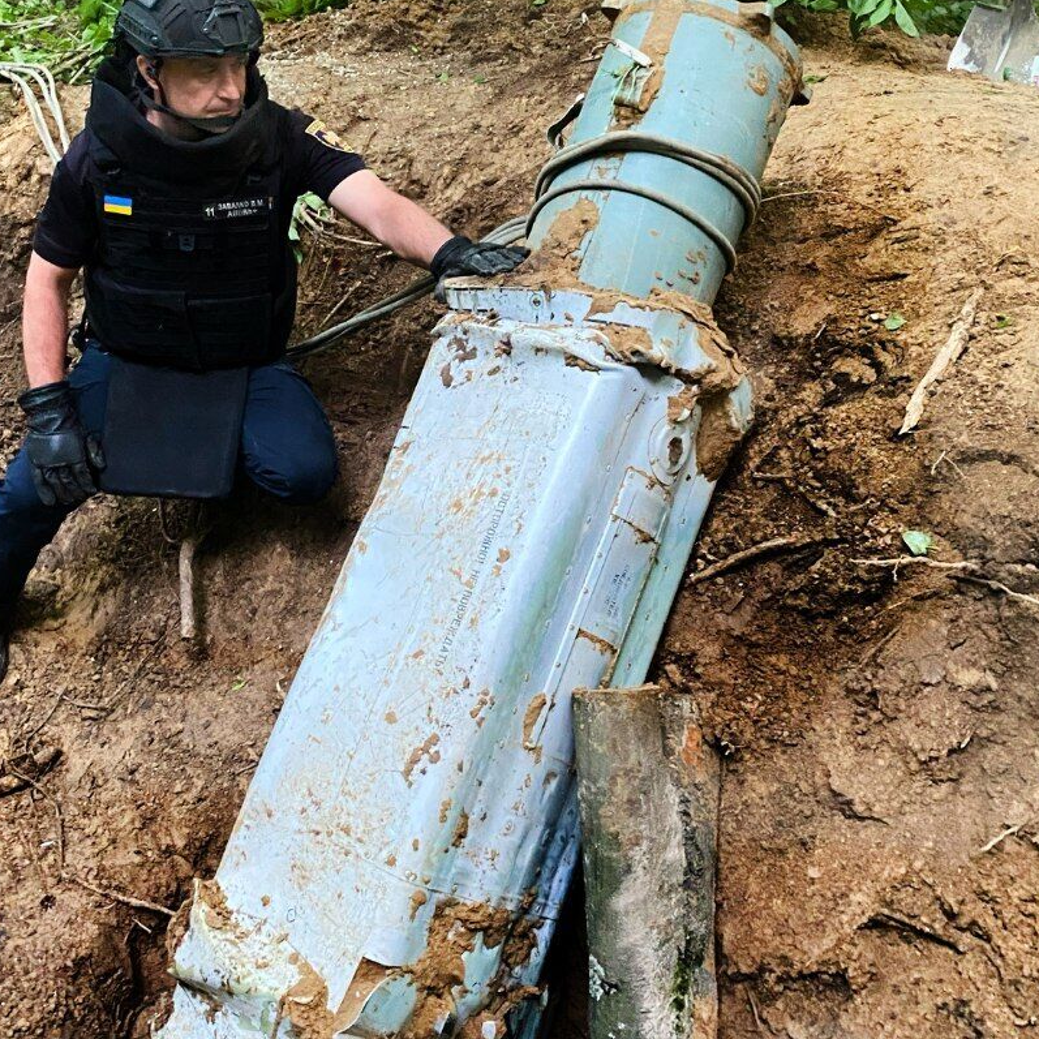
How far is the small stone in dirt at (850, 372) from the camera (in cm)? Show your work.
Edges: (829, 372), (876, 373)
Physical size ≈ 9.9 cm
Size in the image = √((876 - 829)² + (373 - 372)²) = 47 px
Focal length ≈ 1020 px
Distance from the camera = focal length × physical size / size in the image = 1020 × 9.9 / 47 = 214.9 cm
